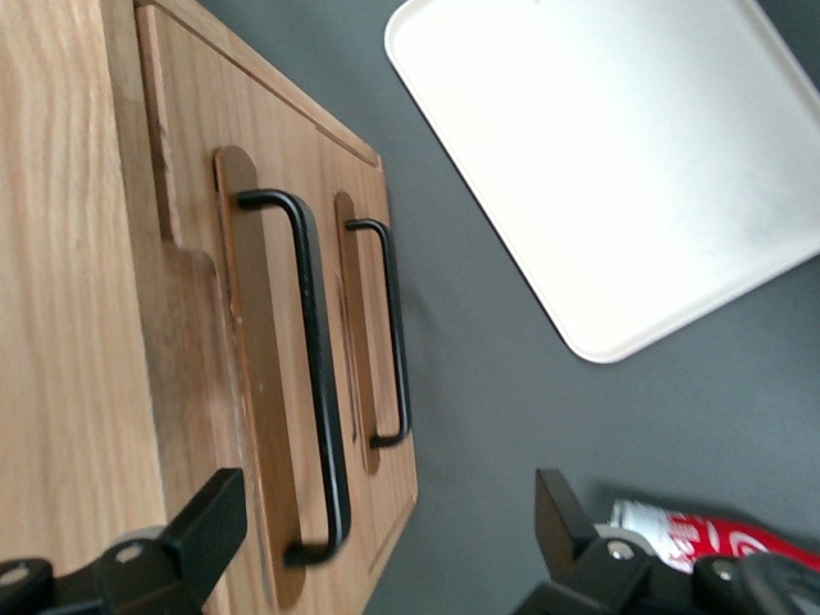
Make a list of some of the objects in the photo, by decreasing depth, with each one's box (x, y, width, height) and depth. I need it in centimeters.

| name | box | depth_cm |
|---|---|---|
| white tray | [386, 0, 434, 363] | 42.1 |
| red soda can | [610, 500, 210, 73] | 40.7 |
| wooden cabinet | [0, 0, 416, 614] | 16.8 |

